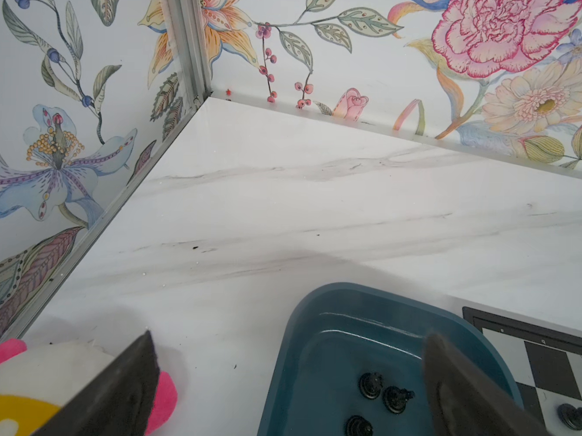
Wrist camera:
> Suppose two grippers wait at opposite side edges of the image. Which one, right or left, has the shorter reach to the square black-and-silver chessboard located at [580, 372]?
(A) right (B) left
A
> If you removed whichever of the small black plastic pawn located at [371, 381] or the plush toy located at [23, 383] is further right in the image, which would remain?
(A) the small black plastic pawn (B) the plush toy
B
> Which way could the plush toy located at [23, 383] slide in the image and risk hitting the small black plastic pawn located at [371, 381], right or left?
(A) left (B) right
B
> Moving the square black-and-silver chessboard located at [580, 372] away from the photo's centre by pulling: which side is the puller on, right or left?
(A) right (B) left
A
